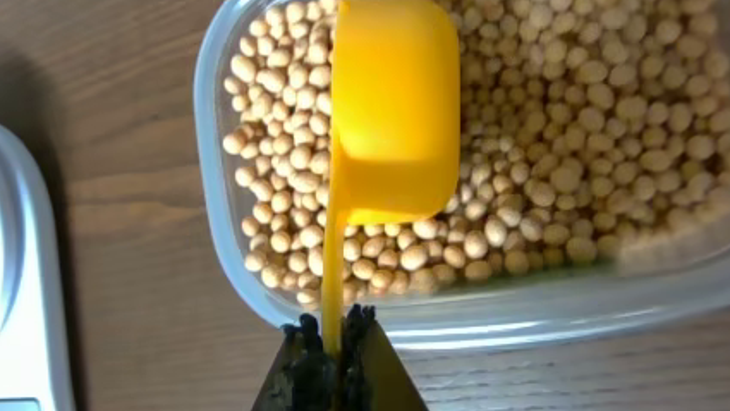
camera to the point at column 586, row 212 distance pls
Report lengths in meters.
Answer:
0.161
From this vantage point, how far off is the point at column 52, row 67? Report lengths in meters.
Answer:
0.301
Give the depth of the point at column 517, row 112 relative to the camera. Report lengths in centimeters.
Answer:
16.4
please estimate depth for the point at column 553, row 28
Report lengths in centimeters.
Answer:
16.1
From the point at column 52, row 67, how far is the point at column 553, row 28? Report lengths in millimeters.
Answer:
274
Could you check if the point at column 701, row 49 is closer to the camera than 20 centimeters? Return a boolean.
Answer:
True
